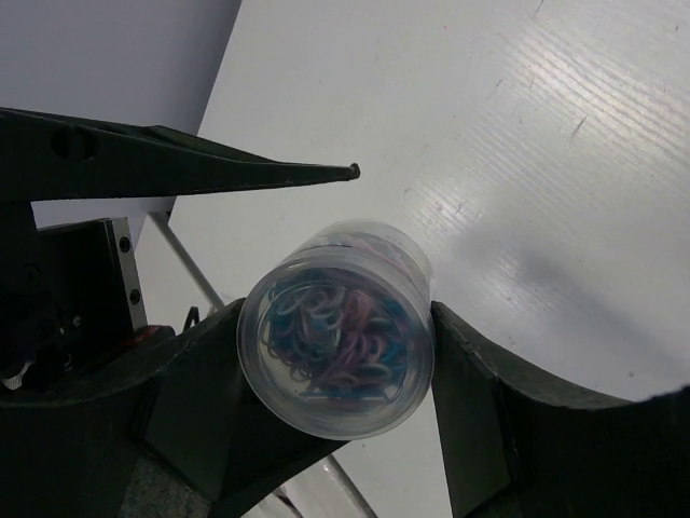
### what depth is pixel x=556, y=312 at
Roughly 11.5 inches.

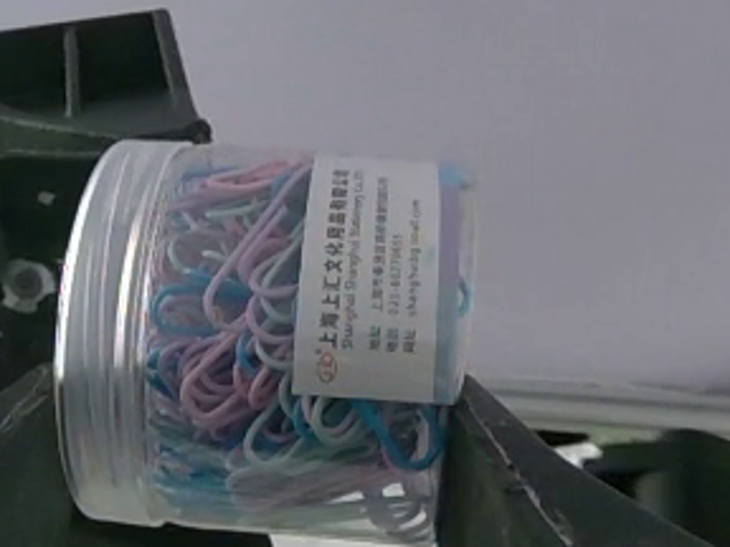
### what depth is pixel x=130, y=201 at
Roughly 5.3 inches.

